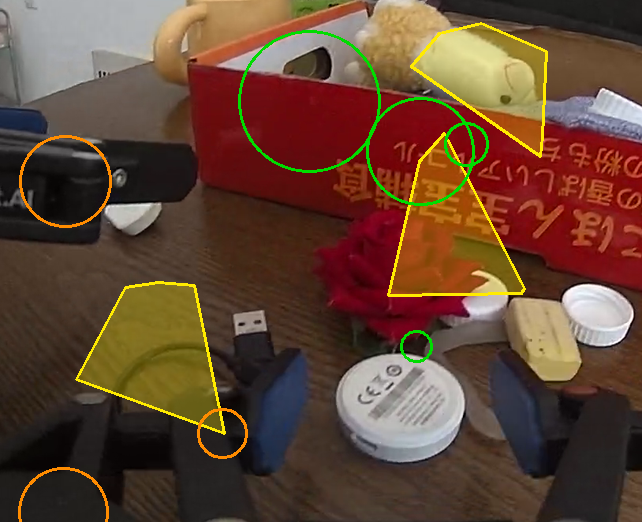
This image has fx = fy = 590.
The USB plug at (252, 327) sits 0.215 m from the camera.
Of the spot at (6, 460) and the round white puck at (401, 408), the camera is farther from the round white puck at (401, 408).
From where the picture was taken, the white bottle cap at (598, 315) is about 0.210 m away.
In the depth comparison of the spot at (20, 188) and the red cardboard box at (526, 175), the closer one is the spot at (20, 188).
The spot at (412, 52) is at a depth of 0.330 m.
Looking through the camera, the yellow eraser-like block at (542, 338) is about 0.195 m away.
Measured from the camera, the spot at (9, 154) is 0.119 m away.
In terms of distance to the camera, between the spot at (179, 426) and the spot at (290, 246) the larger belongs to the spot at (290, 246).
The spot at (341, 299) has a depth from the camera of 0.206 m.
